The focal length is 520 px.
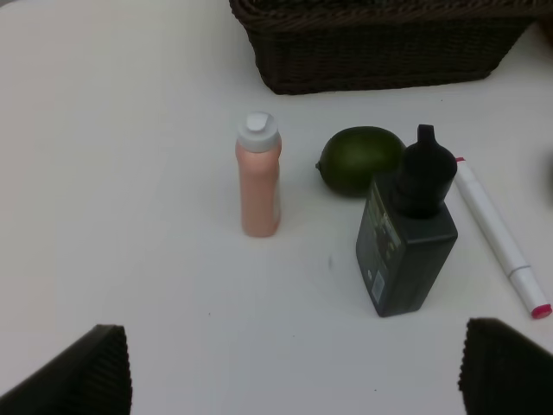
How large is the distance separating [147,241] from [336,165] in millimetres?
169

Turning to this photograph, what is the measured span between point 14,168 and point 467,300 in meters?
0.40

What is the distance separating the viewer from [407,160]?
300 mm

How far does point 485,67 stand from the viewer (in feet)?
1.76

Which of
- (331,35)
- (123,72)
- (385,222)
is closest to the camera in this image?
(385,222)

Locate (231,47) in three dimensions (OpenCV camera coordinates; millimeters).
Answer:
(-49, -174, 591)

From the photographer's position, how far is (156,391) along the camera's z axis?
35.9cm

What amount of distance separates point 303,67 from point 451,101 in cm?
15.9

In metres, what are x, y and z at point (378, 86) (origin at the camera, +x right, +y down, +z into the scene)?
(0.107, -0.121, 0.544)

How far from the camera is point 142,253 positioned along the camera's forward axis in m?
0.43

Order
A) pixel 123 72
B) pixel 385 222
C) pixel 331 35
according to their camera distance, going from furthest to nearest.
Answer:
pixel 123 72
pixel 331 35
pixel 385 222

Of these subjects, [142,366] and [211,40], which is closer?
[142,366]

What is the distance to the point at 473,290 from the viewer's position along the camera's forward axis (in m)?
0.41

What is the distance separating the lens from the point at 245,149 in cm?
35.8

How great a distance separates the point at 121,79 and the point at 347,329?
352 mm

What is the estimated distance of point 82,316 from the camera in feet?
1.28

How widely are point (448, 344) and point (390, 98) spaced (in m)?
0.27

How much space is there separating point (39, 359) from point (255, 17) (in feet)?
1.03

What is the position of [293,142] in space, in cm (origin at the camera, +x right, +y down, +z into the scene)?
(1.8, -5.9, 50.6)

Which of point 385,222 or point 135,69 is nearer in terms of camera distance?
point 385,222

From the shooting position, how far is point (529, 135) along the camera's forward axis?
1.686 feet

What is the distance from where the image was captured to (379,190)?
335mm

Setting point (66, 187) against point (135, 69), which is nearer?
point (66, 187)
